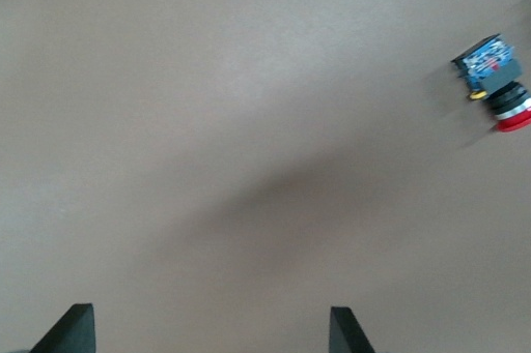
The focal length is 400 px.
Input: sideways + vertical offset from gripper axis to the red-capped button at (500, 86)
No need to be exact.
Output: That's 0.23 m to the right and 0.11 m up.
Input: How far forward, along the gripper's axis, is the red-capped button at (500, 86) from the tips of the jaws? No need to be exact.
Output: 0.18 m or so.
